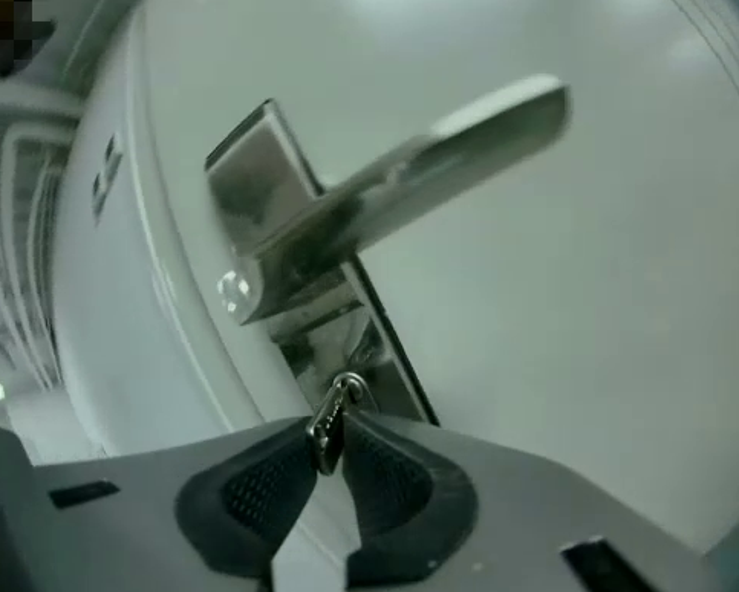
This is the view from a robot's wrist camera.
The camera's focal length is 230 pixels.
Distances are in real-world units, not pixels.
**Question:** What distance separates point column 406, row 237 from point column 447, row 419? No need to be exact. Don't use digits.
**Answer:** twelve centimetres

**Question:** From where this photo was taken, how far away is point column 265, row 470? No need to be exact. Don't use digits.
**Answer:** six centimetres

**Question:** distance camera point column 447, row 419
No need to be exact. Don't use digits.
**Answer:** fourteen centimetres

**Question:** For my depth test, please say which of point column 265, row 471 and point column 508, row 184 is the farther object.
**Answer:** point column 508, row 184

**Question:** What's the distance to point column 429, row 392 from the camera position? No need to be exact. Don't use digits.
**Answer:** fourteen centimetres

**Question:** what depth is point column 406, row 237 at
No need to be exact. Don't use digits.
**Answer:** thirteen centimetres

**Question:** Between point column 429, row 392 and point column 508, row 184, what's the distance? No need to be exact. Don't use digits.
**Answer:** thirteen centimetres

